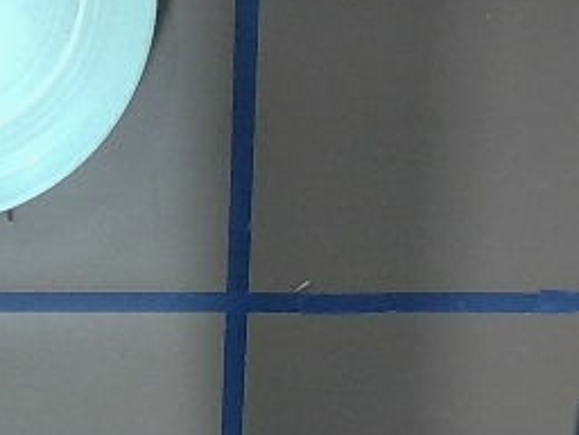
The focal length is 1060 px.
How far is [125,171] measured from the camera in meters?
0.451

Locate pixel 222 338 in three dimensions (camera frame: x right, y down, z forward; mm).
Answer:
(-31, 55, 486)

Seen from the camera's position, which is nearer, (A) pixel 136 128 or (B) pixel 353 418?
(A) pixel 136 128

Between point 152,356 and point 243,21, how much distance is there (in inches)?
6.32

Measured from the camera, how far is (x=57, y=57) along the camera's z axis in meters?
0.420

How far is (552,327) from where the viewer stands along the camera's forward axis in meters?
0.501

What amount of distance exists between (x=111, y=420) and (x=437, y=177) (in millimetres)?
188

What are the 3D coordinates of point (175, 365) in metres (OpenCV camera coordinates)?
(-0.053, 0.068, 0.489)

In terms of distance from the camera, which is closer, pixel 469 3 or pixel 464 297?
pixel 469 3

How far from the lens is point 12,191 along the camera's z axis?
426 mm

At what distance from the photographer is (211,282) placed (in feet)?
1.559

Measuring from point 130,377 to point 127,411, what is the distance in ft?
0.060

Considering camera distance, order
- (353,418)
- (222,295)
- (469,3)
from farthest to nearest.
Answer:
1. (353,418)
2. (222,295)
3. (469,3)

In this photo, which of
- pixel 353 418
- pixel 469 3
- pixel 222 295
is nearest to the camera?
pixel 469 3

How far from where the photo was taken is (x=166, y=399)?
49.6cm

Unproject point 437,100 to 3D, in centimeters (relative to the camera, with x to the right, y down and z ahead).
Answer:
(6.2, -4.9, 45.4)

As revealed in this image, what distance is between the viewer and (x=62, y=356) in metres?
0.482

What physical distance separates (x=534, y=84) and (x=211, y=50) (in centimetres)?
13.7

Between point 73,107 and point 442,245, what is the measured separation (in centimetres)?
17.4

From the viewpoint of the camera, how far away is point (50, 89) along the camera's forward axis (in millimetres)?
423

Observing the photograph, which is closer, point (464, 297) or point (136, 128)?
point (136, 128)

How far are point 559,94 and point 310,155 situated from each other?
0.352 feet

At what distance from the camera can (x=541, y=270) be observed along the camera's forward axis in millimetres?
489
